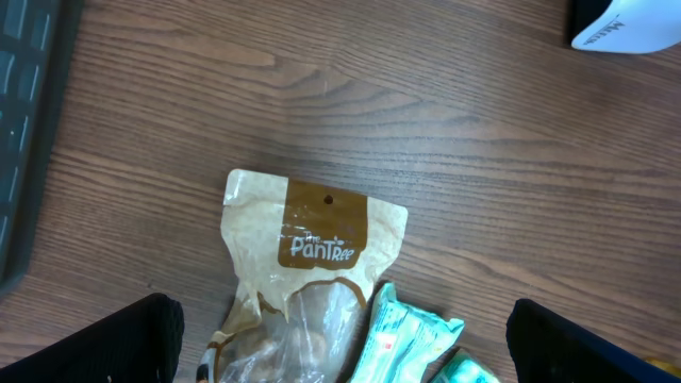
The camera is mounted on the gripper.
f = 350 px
Camera distance of point (180, 65)? Answer in centimetres. No need to be exact. ~29 centimeters
Need depth of point (507, 47) from the camera. Answer in centimetres. No need to be exact. ~31 centimeters
Depth of point (309, 245) from the viewer? Answer in centimetres. No need to be exact. ~25 centimeters
From this vantage point, how far off is point (194, 153)? Answer in centimetres. No need to be exact. ~29 centimeters
Please estimate how far point (507, 47) lies from point (194, 153). Answer in centimetres. No need to be exact. ~29 centimeters
Please tell me the depth of point (32, 294) as seen from the camera. Answer in centimetres. No need to be exact. ~29 centimeters
Give the depth of point (582, 230) relative to the camera. Answer in centimetres. No need to be exact. ~32 centimeters
